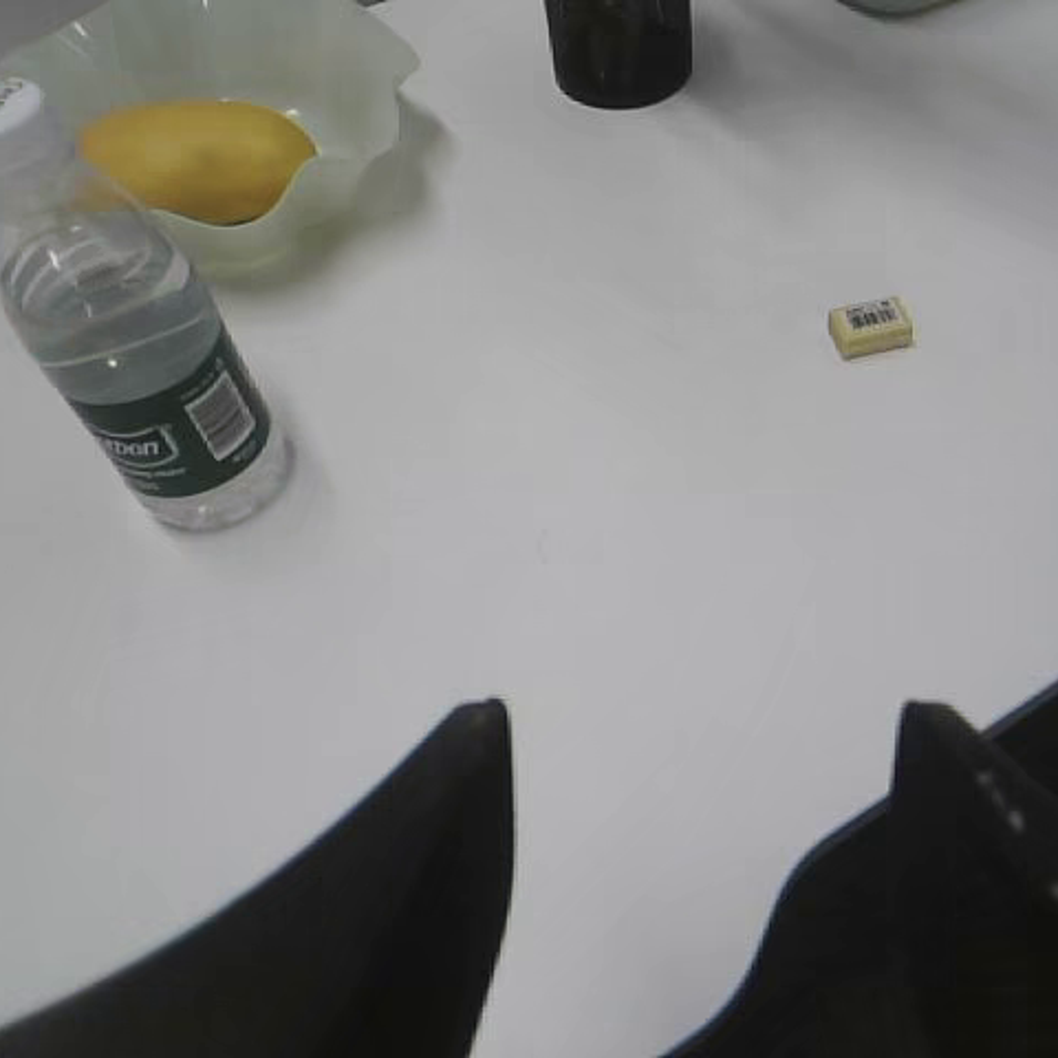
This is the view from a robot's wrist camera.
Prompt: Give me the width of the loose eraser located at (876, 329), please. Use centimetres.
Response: 2.4 cm

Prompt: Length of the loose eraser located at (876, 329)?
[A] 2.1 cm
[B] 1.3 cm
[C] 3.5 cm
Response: [C] 3.5 cm

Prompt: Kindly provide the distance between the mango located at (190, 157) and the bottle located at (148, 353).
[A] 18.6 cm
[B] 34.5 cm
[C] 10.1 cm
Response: [A] 18.6 cm

